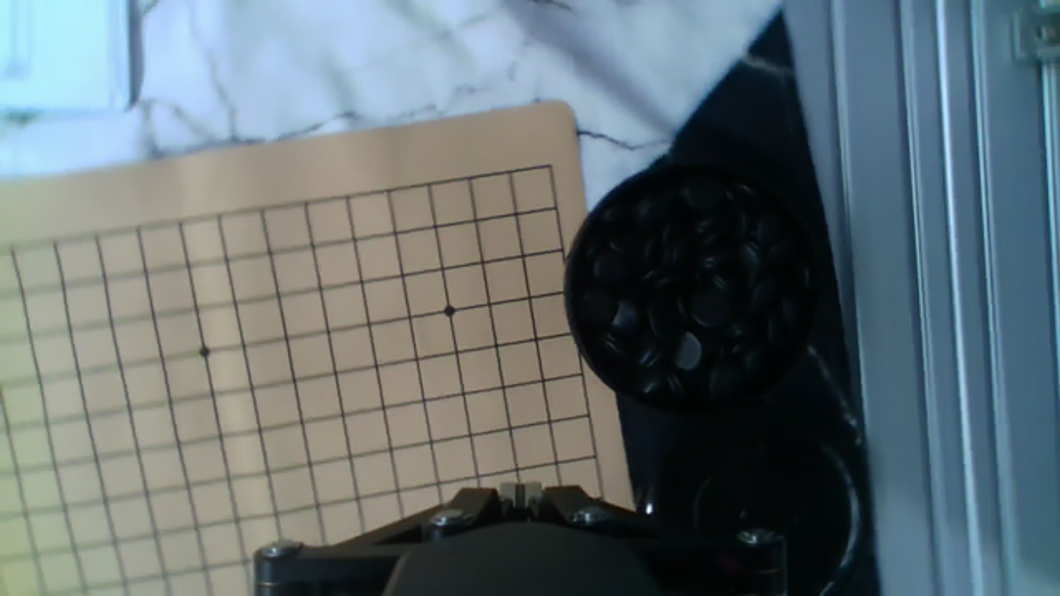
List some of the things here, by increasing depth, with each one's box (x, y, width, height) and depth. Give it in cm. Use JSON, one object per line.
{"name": "black go stone", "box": [755, 214, 30, 33], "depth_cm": 37.9}
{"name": "black go stone", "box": [636, 195, 35, 33], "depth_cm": 37.9}
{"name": "black go stone", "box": [750, 275, 30, 38], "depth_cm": 38.0}
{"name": "black go stone", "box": [679, 179, 50, 35], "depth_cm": 38.1}
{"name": "black go stone", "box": [600, 331, 28, 28], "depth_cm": 38.1}
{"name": "black go stone", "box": [742, 346, 26, 31], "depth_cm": 38.1}
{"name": "black go stone", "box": [608, 232, 40, 28], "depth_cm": 38.1}
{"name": "black go stone", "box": [636, 369, 30, 27], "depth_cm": 38.1}
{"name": "black go stone", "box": [580, 290, 38, 36], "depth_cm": 38.2}
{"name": "black go stone", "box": [709, 361, 35, 41], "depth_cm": 38.2}
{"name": "black go stone", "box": [593, 252, 36, 34], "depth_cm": 38.2}
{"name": "black go stone", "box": [629, 336, 33, 33], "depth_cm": 38.2}
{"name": "black go stone", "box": [611, 301, 32, 33], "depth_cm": 38.3}
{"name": "black go stone", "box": [672, 333, 30, 38], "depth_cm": 38.4}
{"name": "black go stone", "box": [689, 290, 43, 38], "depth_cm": 38.4}
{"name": "black bowl", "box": [565, 166, 255, 245], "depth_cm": 38.4}
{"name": "black go stone", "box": [648, 293, 34, 48], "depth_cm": 38.4}
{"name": "wooden go board", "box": [0, 104, 631, 490], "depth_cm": 41.2}
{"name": "black bowl", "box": [641, 412, 227, 182], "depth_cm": 42.4}

